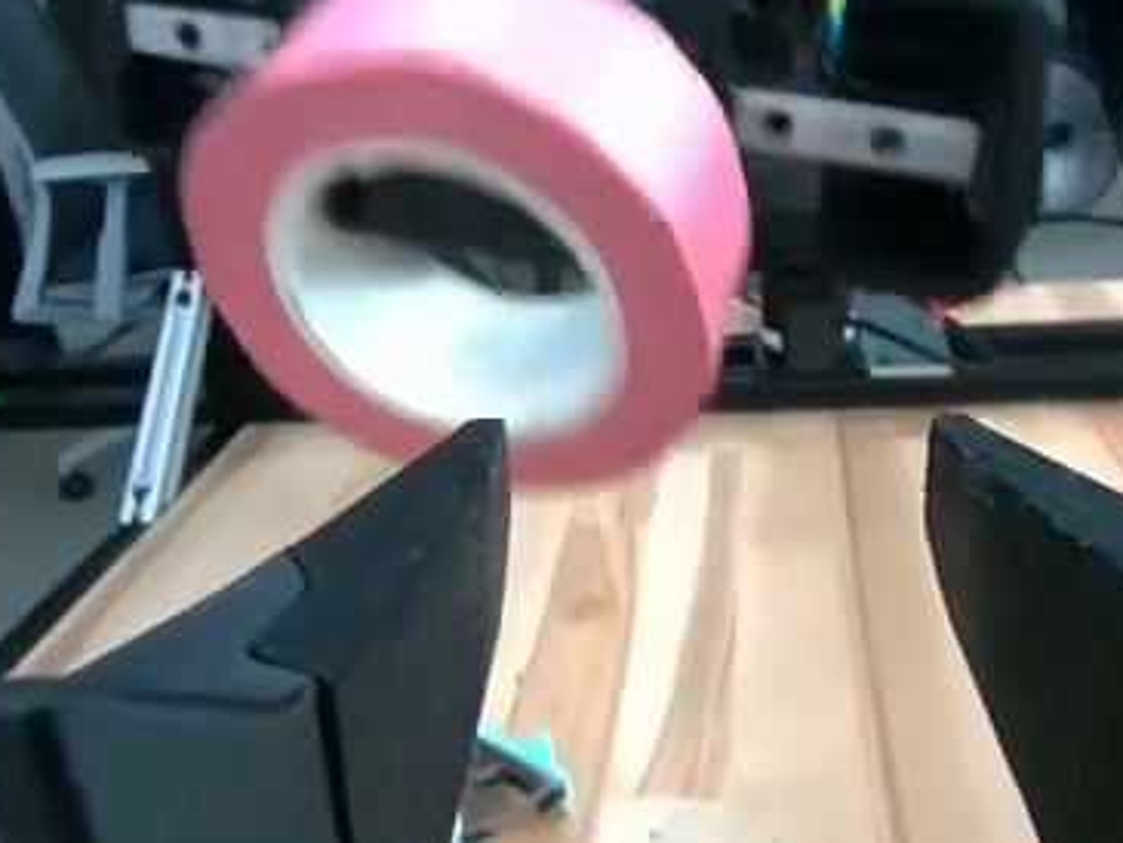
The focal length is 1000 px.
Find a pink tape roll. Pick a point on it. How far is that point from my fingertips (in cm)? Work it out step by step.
Where the fingertips would meet: pixel (740, 479), depth ~ 10.9 cm
Pink tape roll: pixel (469, 66), depth ~ 9.3 cm
Forward = object depth - fingertip depth = 9.3 - 10.9 = -1.6 cm
Right of the fingertips ~ -2.7 cm
Down from the fingertips ~ -4.1 cm
Distance = sqrt(forward**2 + right**2 + down**2) = sqrt((-1.6)**2 + (-2.7)**2 + (-4.1)**2) = 5.2 cm
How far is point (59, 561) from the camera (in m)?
0.520
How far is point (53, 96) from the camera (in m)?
1.935
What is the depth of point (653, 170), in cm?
9.6
